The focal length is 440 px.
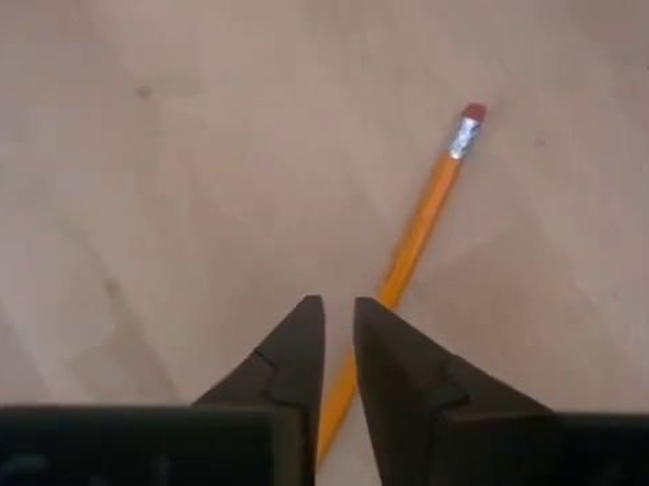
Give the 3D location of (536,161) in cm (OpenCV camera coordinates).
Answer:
(7.1, -2.8, 15.3)

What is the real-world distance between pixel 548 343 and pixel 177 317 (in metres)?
0.131

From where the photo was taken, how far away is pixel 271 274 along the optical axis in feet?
0.525

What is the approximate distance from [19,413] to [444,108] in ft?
0.498

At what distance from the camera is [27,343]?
16.8 centimetres

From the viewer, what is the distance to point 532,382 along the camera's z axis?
15.3cm

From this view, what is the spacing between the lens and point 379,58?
0.157 meters

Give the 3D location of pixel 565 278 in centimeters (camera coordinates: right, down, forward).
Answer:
(8.1, 1.2, 15.3)

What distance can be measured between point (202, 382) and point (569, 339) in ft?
0.427

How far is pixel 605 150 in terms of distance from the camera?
0.498 feet

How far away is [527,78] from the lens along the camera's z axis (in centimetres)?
15.4

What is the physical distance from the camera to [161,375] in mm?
163

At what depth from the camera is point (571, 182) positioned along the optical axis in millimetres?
153

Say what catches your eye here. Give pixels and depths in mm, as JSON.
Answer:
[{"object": "orange pencil", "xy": [418, 230], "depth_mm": 153}]

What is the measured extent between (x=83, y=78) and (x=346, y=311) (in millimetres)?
136
